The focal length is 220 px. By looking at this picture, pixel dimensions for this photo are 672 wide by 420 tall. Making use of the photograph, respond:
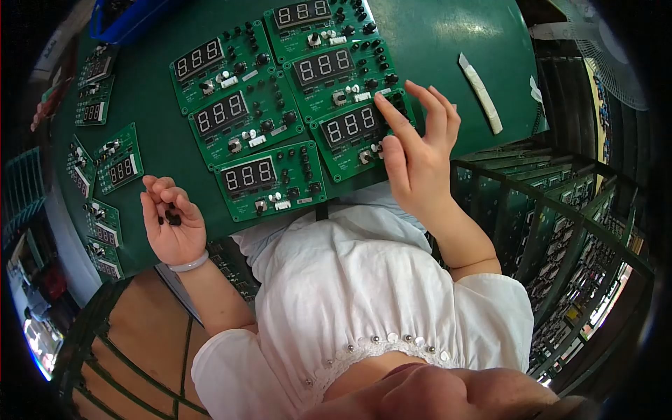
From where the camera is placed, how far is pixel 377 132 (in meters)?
0.231

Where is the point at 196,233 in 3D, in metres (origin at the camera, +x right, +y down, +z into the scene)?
(-0.170, 0.025, 0.228)

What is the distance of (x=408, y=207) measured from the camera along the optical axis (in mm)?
228

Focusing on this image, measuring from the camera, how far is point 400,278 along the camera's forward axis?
24.1 centimetres

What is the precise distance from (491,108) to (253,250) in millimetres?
557

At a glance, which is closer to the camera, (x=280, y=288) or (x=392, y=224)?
(x=280, y=288)

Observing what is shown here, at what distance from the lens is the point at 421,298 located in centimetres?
22.1

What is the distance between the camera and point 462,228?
0.824 feet

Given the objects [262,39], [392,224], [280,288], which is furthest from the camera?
[392,224]

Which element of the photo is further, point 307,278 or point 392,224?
point 392,224

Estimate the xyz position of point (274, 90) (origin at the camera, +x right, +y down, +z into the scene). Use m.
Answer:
(-0.063, -0.131, 0.195)

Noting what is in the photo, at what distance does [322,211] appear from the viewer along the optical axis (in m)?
0.421

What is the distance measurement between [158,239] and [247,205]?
124 mm

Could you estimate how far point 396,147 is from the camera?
19.3 cm

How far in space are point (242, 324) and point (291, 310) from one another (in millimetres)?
181

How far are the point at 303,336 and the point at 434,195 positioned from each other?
0.206m

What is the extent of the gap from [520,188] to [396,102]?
39.0 cm

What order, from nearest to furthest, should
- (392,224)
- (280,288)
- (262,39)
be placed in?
(262,39), (280,288), (392,224)

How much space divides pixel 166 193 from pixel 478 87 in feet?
1.295

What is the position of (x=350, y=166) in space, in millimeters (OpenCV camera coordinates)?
(19, -54, 243)

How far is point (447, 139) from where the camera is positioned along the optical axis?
19.6cm

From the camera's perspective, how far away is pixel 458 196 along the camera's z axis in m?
0.681
